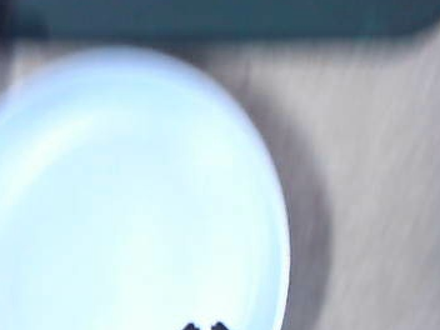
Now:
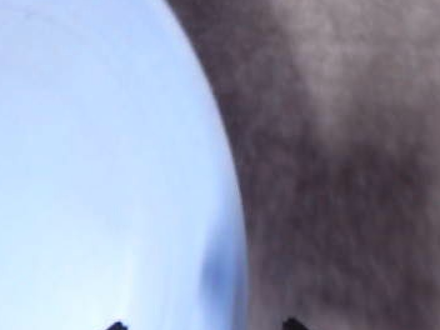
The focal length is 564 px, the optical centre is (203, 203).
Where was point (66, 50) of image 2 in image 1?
[174, 150]
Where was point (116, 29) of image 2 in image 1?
[207, 138]
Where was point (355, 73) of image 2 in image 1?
[347, 159]
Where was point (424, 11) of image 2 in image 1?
[382, 128]
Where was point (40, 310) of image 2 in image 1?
[142, 312]
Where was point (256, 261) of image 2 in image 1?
[291, 267]
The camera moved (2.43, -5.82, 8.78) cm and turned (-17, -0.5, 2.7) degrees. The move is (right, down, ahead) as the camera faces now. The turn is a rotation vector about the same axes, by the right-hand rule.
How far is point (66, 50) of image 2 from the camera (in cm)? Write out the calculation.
Same point in image 1: (174, 150)
Lens distortion: small
With the camera's turn undone = (174, 150) rotated by (17, 0.5, -2.7) degrees = (170, -27)
Shift in x = 170 - 66 = 104 px
Pixels from centre = 170 - 203 = -33 px
Depth = (focal length * move right - pixels from centre * move ahead) / shift = (564 * 2.43 - (-33) * 8.78) / 104 = (1370.52 - (-289.74)) / 104 = 1660.26 / 104 = 16.0 cm
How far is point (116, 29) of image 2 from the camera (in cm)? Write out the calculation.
Same point in image 1: (207, 138)
Lens distortion: small
With the camera's turn undone = (207, 138) rotated by (17, 0.5, -2.7) degrees = (205, -43)
Shift in x = 205 - 116 = 89 px
Pixels from centre = 205 - 203 = 2 px
Depth = (focal length * move right - pixels from centre * move ahead) / shift = (564 * 2.43 - 2 * 8.78) / 89 = (1370.52 - 17.56) / 89 = 1352.96 / 89 = 15.2 cm
